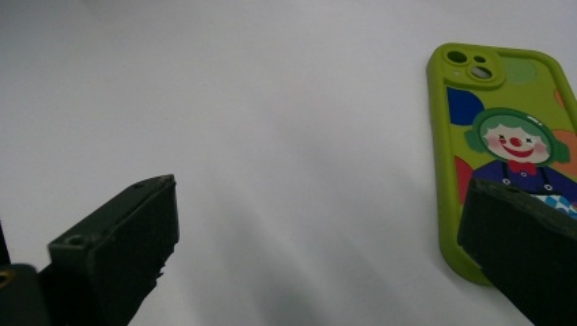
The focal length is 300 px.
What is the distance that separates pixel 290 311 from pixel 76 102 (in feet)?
0.635

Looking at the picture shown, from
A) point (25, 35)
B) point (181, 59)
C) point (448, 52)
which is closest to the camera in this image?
point (448, 52)

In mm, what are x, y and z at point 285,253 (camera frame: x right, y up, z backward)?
(-2, -42, -137)

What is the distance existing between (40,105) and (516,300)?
27.0cm

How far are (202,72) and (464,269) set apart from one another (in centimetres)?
19.4

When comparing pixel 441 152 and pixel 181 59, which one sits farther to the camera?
pixel 181 59

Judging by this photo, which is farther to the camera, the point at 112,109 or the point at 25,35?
the point at 25,35

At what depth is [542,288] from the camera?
0.065 metres

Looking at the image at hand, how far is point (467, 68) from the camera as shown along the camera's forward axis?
0.594 feet

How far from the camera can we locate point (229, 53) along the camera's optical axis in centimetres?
21.9

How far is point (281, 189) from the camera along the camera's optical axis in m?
0.155

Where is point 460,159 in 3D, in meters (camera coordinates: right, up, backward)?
(0.087, 0.002, -0.149)

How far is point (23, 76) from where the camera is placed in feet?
0.714

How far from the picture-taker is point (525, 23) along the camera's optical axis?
8.73 inches

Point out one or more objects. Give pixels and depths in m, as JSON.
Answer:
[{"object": "green phone case", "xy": [502, 143], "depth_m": 0.152}]

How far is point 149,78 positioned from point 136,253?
17.6cm

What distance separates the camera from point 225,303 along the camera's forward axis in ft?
0.416

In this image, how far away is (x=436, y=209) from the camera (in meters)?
0.144
